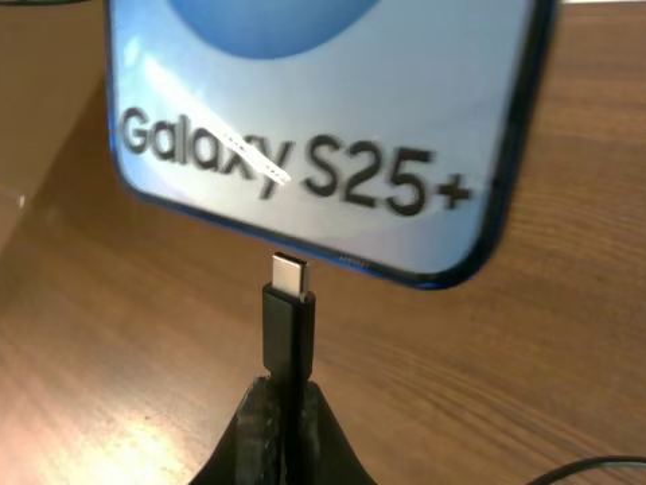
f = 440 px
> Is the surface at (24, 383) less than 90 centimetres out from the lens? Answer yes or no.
Yes.
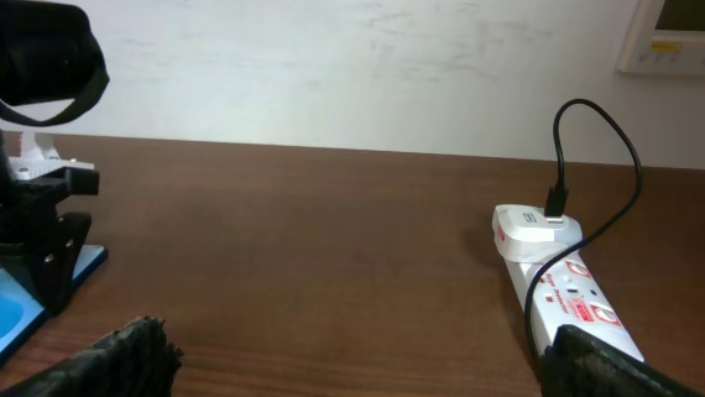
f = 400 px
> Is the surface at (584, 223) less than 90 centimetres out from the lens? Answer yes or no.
Yes.
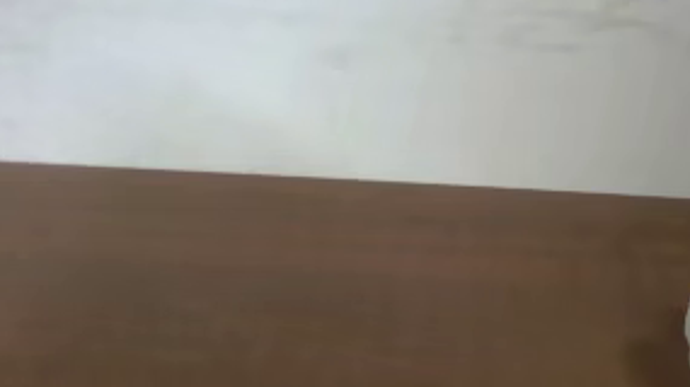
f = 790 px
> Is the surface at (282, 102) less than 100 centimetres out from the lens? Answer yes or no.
Yes.
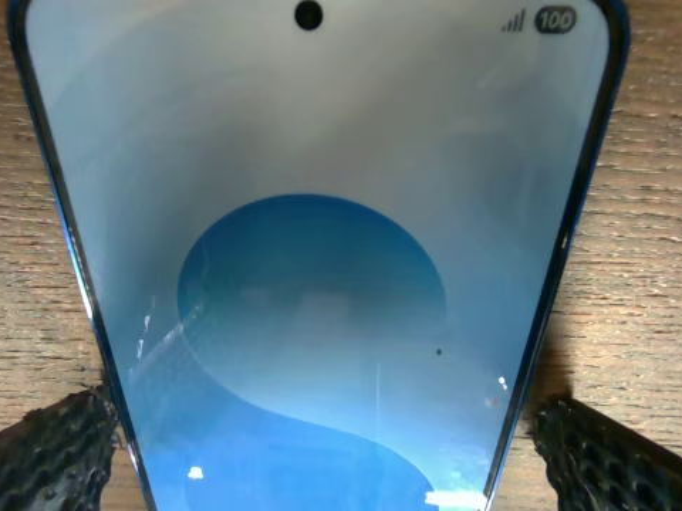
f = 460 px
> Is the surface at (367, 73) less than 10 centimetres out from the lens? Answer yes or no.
Yes.
